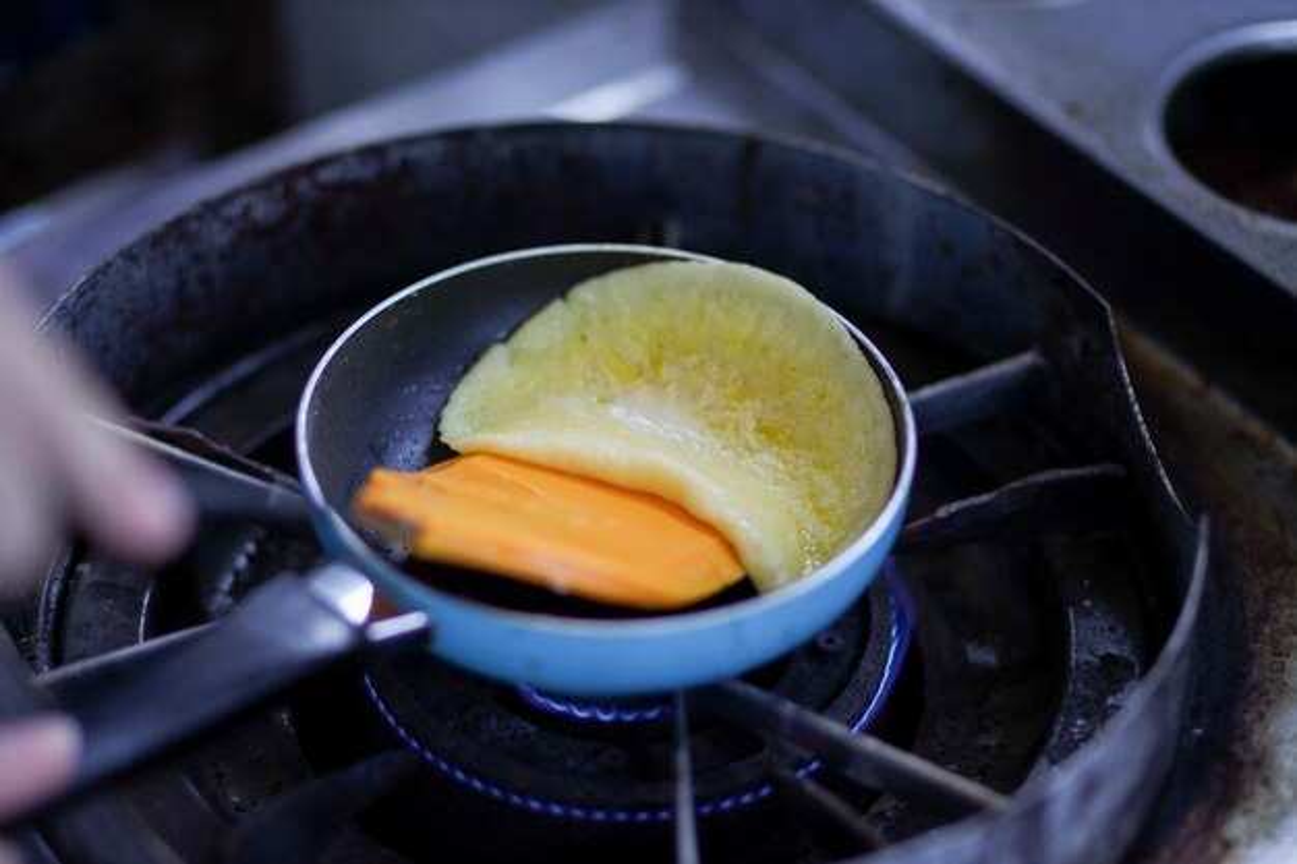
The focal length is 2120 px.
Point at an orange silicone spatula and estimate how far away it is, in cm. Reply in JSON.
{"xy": [552, 529], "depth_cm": 56.0}
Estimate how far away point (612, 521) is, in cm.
57.1
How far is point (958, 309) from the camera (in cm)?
70.2
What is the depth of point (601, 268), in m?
0.66
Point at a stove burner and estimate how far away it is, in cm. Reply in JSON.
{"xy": [655, 728], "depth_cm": 60.1}
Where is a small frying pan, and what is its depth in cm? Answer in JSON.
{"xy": [465, 630], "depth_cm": 52.4}
